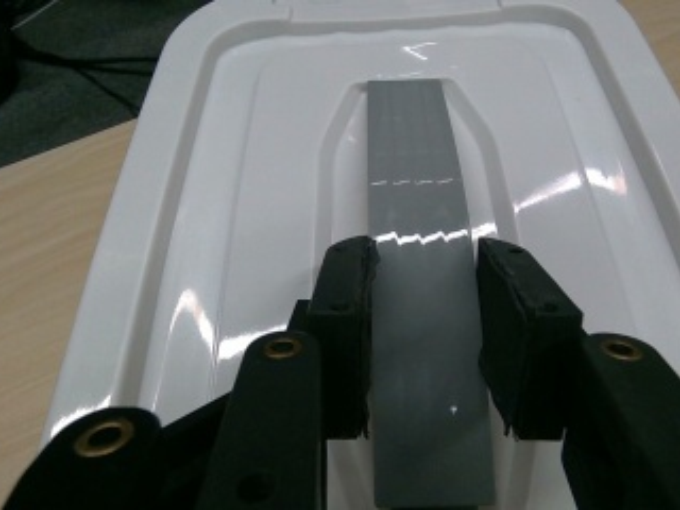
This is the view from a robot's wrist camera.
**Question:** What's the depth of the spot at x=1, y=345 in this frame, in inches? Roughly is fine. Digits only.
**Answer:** 11

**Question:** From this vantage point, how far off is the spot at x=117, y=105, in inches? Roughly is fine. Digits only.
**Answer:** 51

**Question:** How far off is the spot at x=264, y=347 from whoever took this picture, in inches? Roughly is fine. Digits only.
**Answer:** 3

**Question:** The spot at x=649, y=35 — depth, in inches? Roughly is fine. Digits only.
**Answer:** 13

